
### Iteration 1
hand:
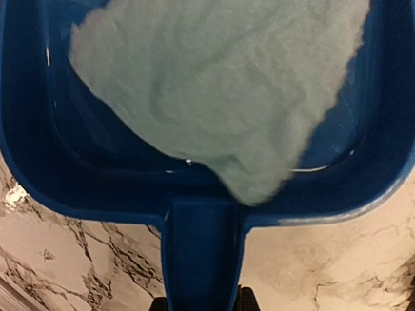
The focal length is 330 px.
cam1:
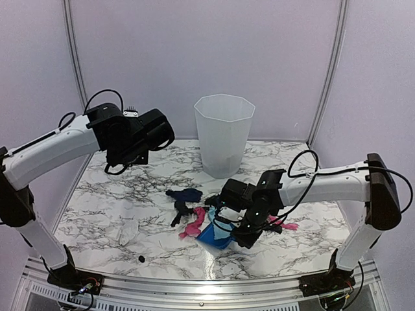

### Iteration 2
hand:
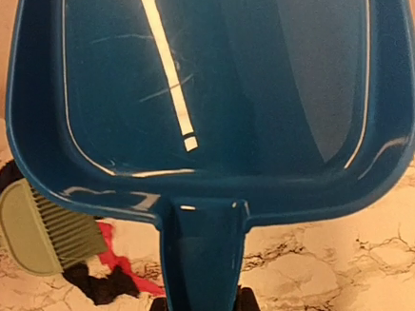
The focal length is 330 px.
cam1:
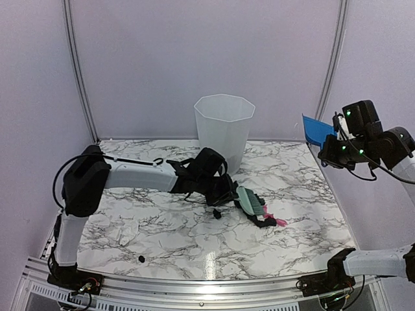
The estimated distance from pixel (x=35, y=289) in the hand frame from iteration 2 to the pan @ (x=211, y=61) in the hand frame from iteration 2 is 16.3 in.
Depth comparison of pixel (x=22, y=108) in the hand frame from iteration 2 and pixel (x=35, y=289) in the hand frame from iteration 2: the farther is pixel (x=35, y=289) in the hand frame from iteration 2.
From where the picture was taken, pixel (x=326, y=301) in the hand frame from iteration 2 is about 12.7 in away.
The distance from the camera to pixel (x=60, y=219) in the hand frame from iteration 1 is 5.1 in.
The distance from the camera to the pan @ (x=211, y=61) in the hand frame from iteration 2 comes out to 3.9 in.
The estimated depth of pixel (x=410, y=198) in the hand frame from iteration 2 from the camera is 13.1 in.
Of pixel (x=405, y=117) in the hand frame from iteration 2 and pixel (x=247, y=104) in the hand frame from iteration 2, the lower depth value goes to pixel (x=405, y=117) in the hand frame from iteration 2.
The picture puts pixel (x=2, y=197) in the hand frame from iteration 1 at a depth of 5.0 in.
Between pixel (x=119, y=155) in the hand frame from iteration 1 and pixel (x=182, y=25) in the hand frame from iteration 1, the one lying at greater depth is pixel (x=119, y=155) in the hand frame from iteration 1.
